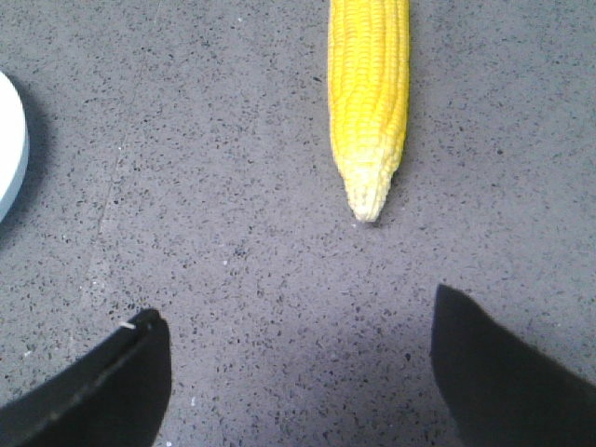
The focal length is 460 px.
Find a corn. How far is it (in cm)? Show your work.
Position in the image: (369, 30)
Edge pixels: (330, 110), (406, 110)
Span in the image = 406 - 330 = 76 px
Actual span ~ 4.3 cm
Depth = focal length * actual span / span in the image = 460 * 4.3 / 76 = 26.0 cm
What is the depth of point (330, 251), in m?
0.26
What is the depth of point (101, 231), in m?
0.27
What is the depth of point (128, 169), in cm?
28.8
